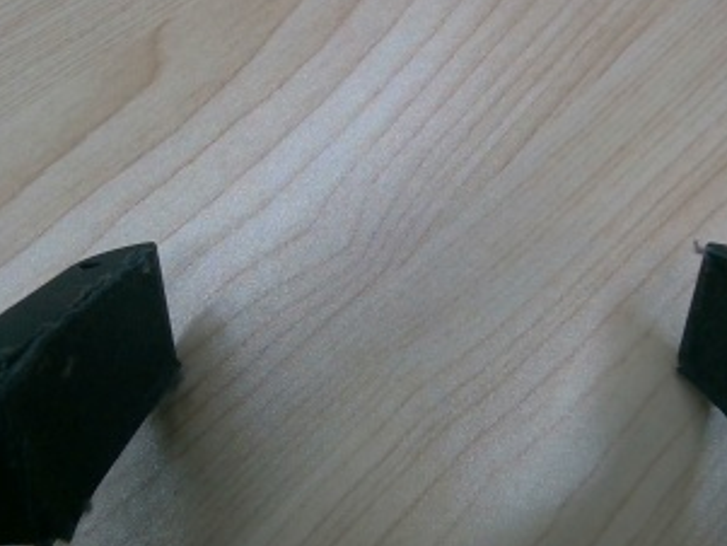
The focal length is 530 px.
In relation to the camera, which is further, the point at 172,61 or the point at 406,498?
the point at 172,61

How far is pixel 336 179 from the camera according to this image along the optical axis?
0.10 m

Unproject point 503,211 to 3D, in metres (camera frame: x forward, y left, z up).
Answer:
(0.105, -0.028, 0.012)

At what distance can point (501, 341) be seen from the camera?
93 mm

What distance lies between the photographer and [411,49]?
0.12 metres

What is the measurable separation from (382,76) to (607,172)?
0.05m

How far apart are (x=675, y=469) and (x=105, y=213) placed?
11.2 centimetres

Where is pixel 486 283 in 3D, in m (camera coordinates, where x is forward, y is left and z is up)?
(0.097, -0.023, -0.002)

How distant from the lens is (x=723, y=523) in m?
0.08

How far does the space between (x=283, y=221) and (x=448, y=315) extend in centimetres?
3.6

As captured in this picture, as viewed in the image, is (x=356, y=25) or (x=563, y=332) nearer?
(x=563, y=332)

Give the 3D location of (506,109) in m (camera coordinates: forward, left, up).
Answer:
(0.115, -0.032, 0.036)

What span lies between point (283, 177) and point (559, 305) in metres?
0.06

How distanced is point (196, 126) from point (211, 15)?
0.03 m

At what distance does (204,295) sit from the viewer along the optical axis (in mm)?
97

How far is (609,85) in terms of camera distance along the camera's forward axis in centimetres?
11.8

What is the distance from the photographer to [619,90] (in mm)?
117

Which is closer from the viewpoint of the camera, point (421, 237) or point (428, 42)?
point (421, 237)

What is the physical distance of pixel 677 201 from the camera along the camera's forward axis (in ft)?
0.34

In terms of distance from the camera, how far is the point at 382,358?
3.63 inches
